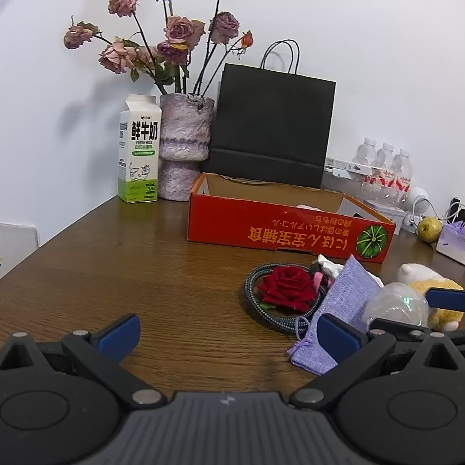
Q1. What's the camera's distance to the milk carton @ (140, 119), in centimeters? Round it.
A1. 50 cm

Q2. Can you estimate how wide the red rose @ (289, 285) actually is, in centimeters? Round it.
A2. 5 cm

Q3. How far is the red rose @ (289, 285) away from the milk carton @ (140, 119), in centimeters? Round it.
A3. 45 cm

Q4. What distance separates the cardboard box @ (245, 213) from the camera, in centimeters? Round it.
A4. 38 cm

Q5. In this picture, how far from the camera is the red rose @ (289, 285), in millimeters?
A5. 256 mm

